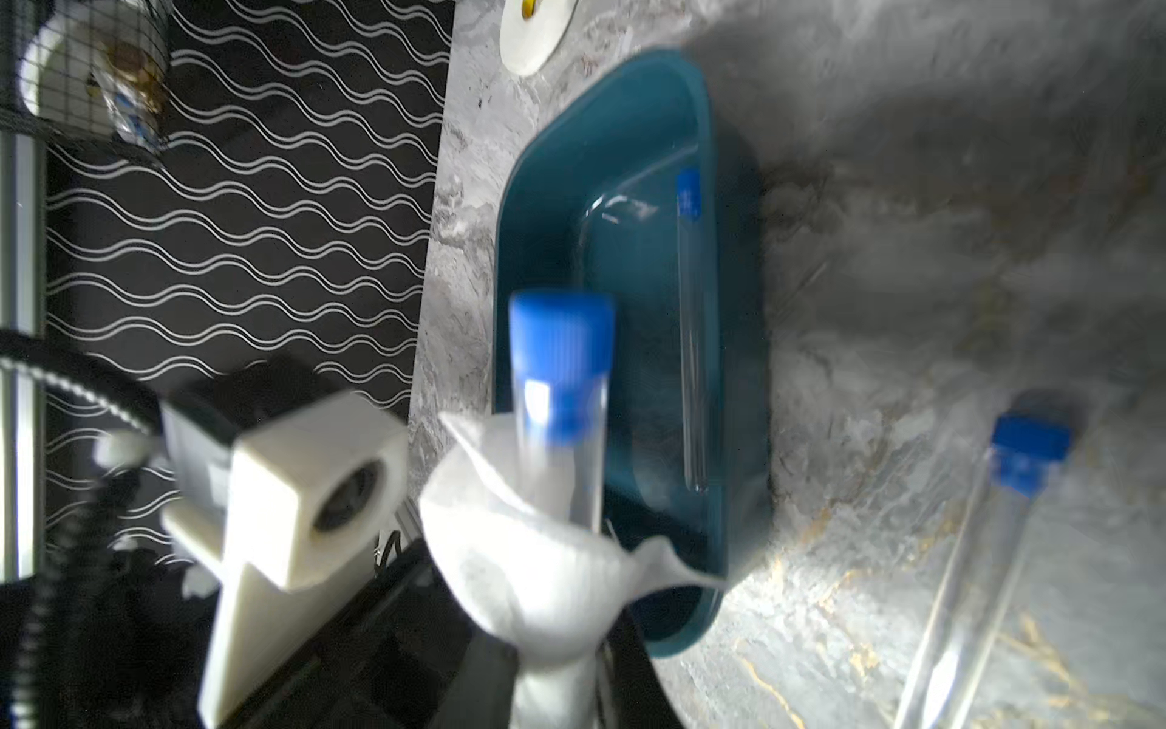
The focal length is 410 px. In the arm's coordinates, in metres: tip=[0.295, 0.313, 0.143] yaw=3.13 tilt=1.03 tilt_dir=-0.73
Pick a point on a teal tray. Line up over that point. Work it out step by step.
Teal tray: at (631, 158)
Going straight down, the gripper lands at: (809, 512)
Gap right in the picture ≈ -0.077 m
Gap up in the picture ≈ 0.182 m
Picture right, in the arm's axes = (cos(yaw), sin(yaw)) = (cos(3.13), sin(3.13)) = (-1.000, 0.012)
Picture up, in the arm's axes = (-sin(yaw), cos(yaw)) = (-0.012, -1.000)
Move = gap right * picture right + gap up * picture up = -0.077 * (-1.000, 0.012) + 0.182 * (-0.012, -1.000) = (0.075, -0.183) m
Goal = tip + move = (0.295, 0.313) + (0.075, -0.183) = (0.370, 0.130) m
Length of the move = sqrt(0.075^2 + (-0.183)^2) = 0.198 m
Lined up before the move (within 0.02 m)? 0.198 >= 0.02, so no
